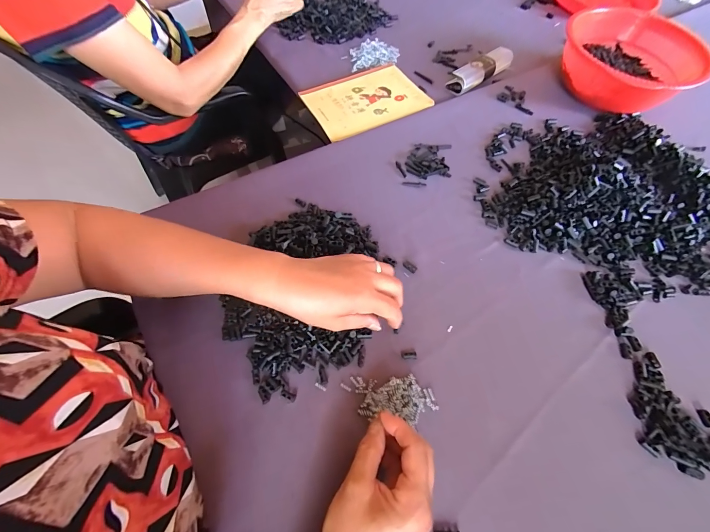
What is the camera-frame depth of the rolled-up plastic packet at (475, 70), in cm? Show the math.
Opposite edges: (446, 88), (512, 51)
Actual size across the view ≈ 15.1 cm
Apparent size = √((512 − 446)² + (88 − 51)²) = 76 px
Focal length ≈ 310 px
Distance = focal length × actual size / apparent size = 310 × 15.1 / 76 = 61.6 cm
